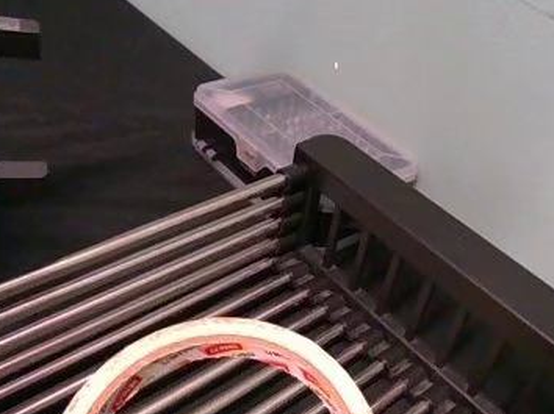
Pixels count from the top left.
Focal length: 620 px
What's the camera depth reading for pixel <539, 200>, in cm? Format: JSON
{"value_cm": 34.8}
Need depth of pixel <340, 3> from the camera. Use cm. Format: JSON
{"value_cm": 43.8}
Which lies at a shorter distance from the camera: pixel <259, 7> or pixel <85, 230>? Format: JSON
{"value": "pixel <85, 230>"}
